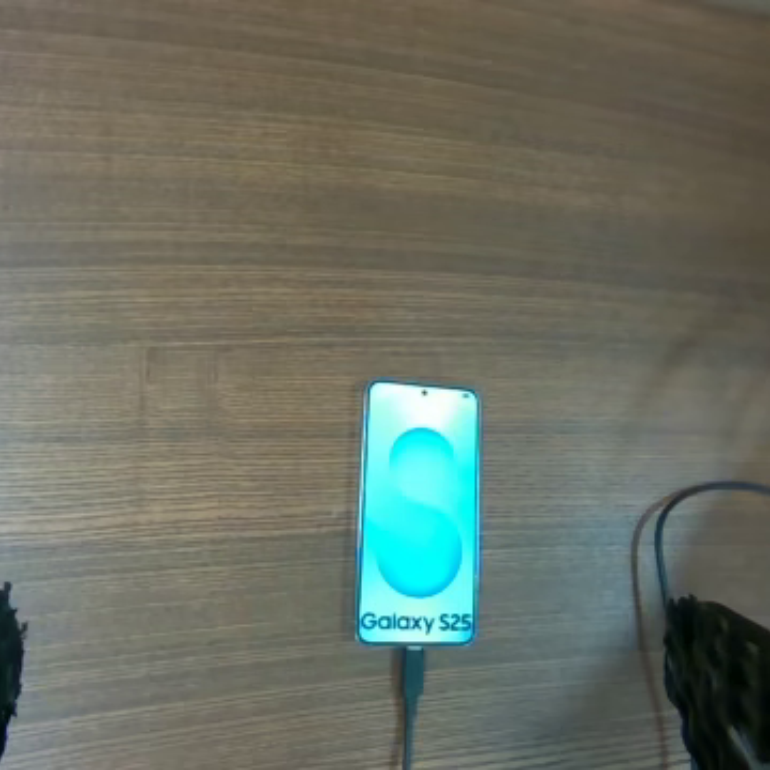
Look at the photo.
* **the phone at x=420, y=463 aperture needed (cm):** 6.9
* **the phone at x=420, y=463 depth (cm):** 39.9
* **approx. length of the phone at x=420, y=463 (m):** 0.145
